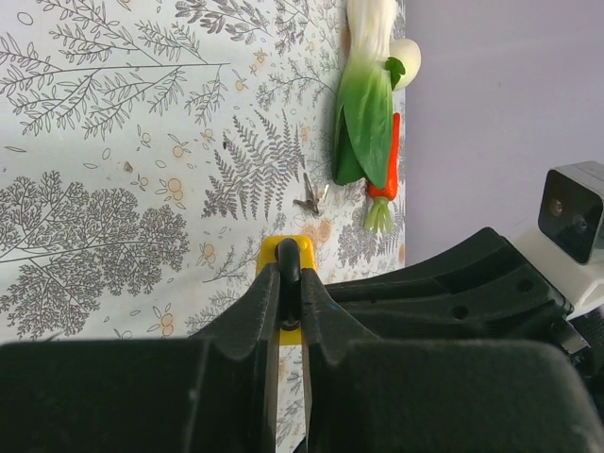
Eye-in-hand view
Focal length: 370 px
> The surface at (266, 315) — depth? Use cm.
Around 9.4 cm
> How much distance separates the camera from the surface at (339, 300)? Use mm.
Around 203 mm
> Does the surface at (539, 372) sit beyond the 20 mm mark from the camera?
Yes
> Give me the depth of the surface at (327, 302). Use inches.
Around 4.1 in
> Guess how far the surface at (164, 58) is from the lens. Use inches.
Around 9.7 in
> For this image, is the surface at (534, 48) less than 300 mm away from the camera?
No
